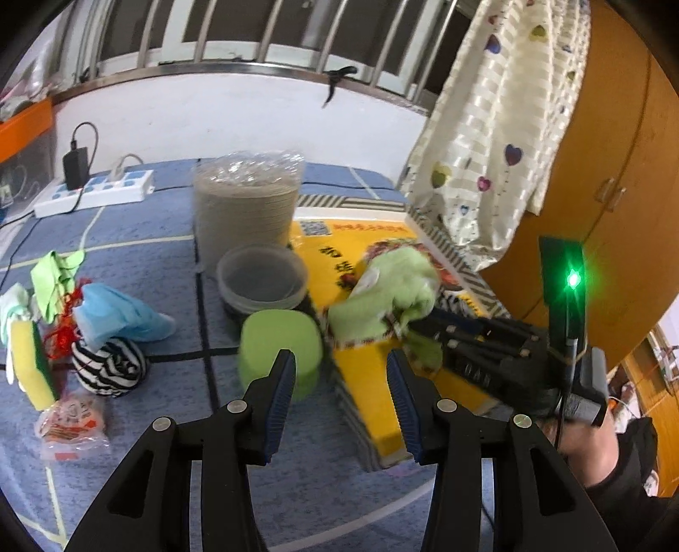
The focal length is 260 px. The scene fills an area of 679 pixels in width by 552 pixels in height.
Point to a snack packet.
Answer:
(72, 425)

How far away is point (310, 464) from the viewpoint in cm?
15.0

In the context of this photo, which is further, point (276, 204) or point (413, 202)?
point (413, 202)

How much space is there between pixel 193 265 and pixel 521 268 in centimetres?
103.8

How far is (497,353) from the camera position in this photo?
0.146m

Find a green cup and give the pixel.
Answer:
(280, 344)

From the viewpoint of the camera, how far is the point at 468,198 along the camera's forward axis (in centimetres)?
69.7

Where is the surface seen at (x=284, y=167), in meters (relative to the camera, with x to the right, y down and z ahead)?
(-0.044, -0.098, 0.192)

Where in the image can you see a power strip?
(93, 191)

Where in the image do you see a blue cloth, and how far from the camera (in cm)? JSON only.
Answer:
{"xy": [119, 314], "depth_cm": 13.1}

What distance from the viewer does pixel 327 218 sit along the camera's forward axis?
372 mm

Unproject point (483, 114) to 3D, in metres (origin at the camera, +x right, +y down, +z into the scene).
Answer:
(0.385, -0.461, 0.500)

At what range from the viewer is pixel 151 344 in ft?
0.567

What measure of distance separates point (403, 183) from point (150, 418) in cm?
80.1

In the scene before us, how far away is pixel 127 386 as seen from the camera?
0.421 feet

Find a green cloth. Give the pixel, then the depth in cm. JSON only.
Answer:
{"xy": [386, 293], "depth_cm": 20.2}

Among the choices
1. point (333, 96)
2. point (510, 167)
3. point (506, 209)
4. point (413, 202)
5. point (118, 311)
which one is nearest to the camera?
point (118, 311)

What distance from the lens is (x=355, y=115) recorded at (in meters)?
0.551

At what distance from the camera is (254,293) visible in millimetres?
174

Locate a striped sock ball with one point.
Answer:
(110, 370)

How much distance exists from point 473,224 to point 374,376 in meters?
0.717

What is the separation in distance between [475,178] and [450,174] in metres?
0.121

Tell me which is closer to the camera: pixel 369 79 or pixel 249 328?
pixel 249 328
